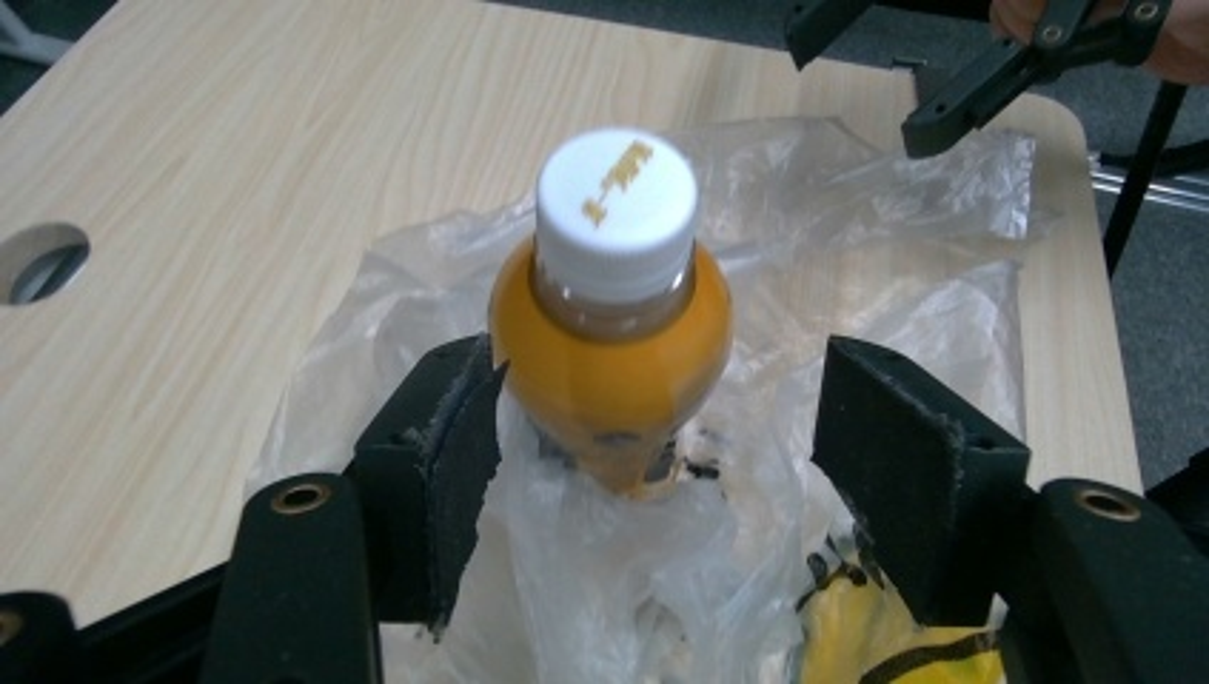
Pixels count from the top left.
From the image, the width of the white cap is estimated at 2.8 cm.
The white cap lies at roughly 11.1 cm from the camera.
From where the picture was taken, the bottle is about 11.7 cm away.
